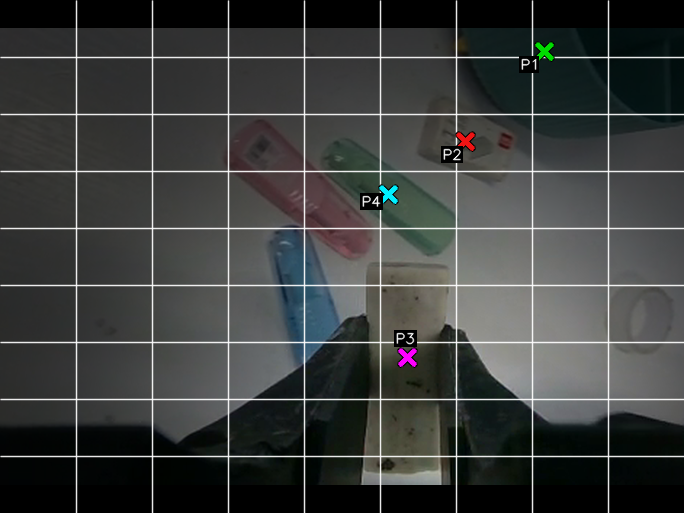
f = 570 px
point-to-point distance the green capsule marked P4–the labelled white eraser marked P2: 5.5 cm
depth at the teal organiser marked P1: 26.2 cm
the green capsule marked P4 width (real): 2.6 cm
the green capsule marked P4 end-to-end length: 8.4 cm
